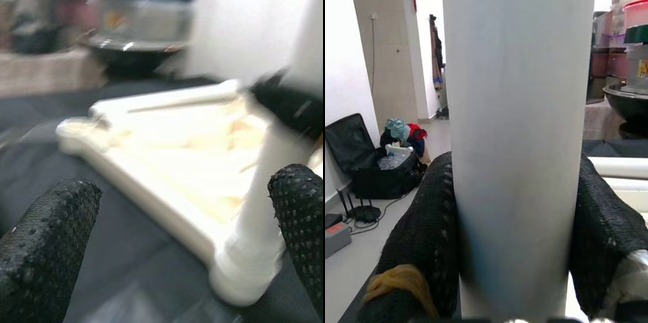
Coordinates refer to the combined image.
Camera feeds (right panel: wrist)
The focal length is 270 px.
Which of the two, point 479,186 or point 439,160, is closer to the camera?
point 479,186

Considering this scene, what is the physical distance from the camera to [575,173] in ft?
0.209

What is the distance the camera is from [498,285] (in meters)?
0.068

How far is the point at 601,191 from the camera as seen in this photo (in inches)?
2.65

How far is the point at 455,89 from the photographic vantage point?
0.062 m

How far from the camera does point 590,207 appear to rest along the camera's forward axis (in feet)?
0.210

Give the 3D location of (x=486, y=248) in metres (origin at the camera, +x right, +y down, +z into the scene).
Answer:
(0.000, 0.021, 0.065)

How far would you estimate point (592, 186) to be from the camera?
69 mm

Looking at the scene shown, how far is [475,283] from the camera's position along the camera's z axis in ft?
0.233

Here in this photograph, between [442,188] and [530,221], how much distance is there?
0.025 m

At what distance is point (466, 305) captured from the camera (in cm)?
7.6

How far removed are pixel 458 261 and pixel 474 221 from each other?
1.3 centimetres

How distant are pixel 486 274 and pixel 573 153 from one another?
0.120 feet

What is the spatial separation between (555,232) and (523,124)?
0.027 metres

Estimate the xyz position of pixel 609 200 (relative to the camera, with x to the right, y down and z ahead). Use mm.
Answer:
(29, 9, 65)
